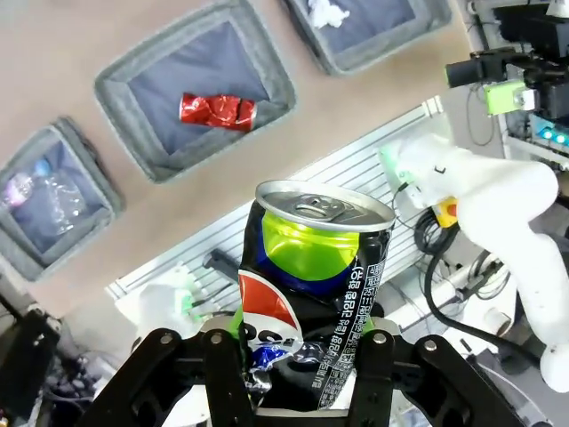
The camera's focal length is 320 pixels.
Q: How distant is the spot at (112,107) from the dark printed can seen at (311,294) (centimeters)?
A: 53.9 cm
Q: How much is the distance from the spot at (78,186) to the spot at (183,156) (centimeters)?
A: 20.9 cm
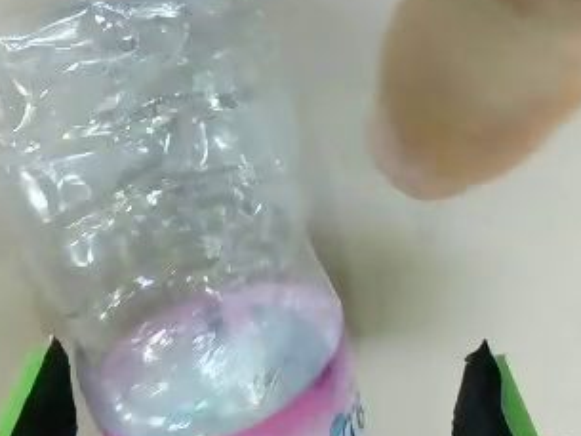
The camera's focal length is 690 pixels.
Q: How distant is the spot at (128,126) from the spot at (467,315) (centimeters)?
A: 12.8 cm
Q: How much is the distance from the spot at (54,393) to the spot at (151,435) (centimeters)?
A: 2.3 cm
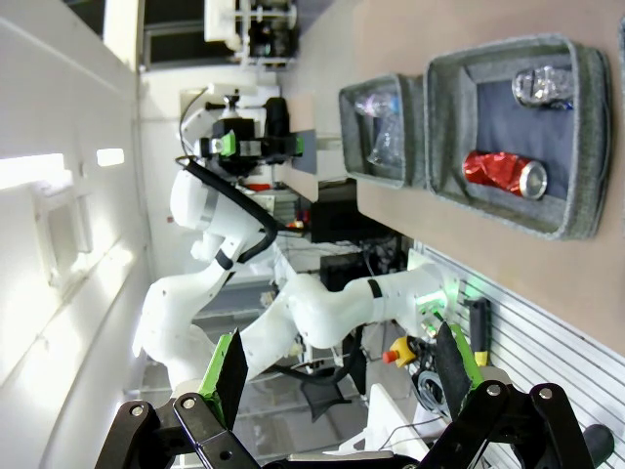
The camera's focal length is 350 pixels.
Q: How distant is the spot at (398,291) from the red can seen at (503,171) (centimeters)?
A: 49.7 cm
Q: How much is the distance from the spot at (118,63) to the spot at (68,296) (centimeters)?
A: 339.3 cm
